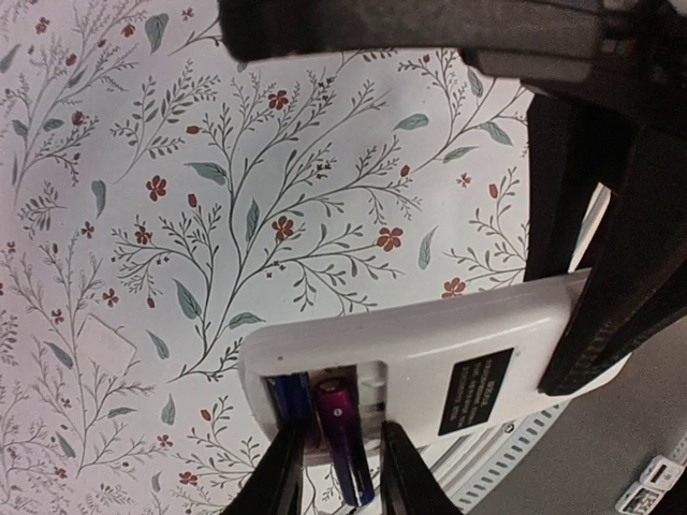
Tell me the distance from the camera to point <564, 483>. Use cm. Round it.
Approximately 31 centimetres.
Compute the depth of point <536, 278> in camera coordinates. Use cm. Round it.
9 centimetres, roughly.
how far away is point <265, 173> from the camera in this shot
Use cm. Round it.
Its depth is about 24 centimetres.
If I'm looking through this camera, how far away is point <325, 148>? Use cm. Round it.
It's about 24 centimetres away.
Quick one: depth of point <86, 41>? Use cm. Round it.
Looks like 21 centimetres.
Depth reading at point <646, 208>? Use cm. Round it.
Around 5 centimetres.
What's the distance from my viewpoint to point <379, 408>? Use cm. Round it.
The camera is 9 centimetres from point <379, 408>.
